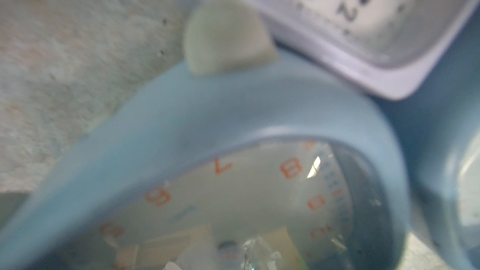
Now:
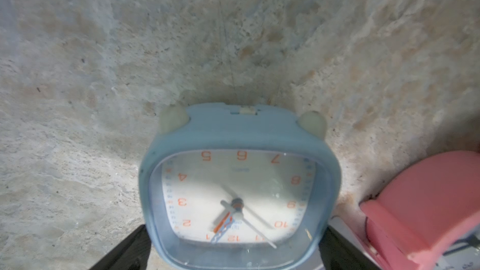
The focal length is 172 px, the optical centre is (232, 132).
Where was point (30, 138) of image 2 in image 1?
out of view
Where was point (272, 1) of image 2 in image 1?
out of view
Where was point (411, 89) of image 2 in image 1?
out of view
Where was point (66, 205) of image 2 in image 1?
out of view
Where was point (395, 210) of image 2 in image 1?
out of view
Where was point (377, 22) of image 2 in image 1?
out of view
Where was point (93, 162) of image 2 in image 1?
out of view
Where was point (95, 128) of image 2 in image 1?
out of view
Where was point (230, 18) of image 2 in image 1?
out of view
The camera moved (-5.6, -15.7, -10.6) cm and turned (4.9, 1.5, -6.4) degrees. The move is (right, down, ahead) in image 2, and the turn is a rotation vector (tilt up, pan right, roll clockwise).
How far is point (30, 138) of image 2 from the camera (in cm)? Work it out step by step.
In image 1: out of view, so can't triangulate
Depth by eye ~ 10.8 cm
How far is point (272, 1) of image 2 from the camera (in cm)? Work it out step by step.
In image 1: out of view, so can't triangulate
Depth by eye ~ 9.0 cm
